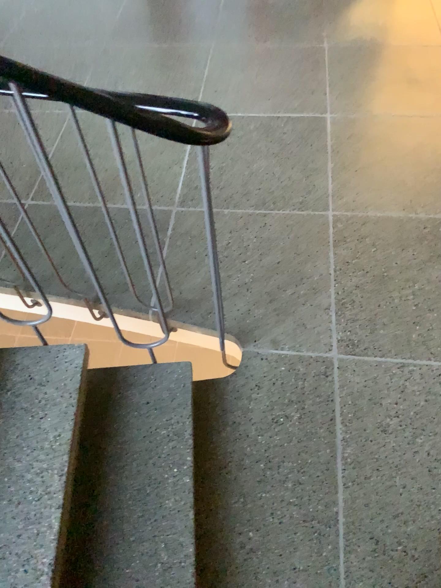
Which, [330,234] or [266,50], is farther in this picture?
[266,50]

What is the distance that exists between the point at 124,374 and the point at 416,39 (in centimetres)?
266

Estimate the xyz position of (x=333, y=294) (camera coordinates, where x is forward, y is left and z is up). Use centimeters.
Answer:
(183, -43, -2)

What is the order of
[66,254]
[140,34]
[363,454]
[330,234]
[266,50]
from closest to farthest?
[363,454], [66,254], [330,234], [266,50], [140,34]

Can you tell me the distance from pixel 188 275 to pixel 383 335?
765 mm

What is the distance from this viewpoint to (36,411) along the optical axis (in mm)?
1286

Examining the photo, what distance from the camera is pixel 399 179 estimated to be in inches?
85.6

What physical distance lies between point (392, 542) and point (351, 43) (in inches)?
105

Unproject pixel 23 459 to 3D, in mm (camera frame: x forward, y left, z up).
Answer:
(1205, 486, -424)

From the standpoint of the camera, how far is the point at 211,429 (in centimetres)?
154

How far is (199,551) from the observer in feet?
4.38

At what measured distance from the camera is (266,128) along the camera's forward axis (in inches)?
96.7

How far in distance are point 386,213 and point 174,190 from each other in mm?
927

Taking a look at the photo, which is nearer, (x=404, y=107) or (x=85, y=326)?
(x=85, y=326)

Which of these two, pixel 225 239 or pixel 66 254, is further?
pixel 225 239

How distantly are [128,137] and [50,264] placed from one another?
553 mm

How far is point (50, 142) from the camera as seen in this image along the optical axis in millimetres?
1935

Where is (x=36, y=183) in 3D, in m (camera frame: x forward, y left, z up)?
(1.93, 0.73, 0.41)

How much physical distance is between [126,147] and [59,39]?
1.75m

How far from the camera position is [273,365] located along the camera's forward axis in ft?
5.43

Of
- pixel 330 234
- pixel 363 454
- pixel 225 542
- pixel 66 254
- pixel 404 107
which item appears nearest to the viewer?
pixel 225 542

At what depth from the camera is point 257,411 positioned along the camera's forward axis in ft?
5.12

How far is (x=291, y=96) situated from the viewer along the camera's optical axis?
2607 mm
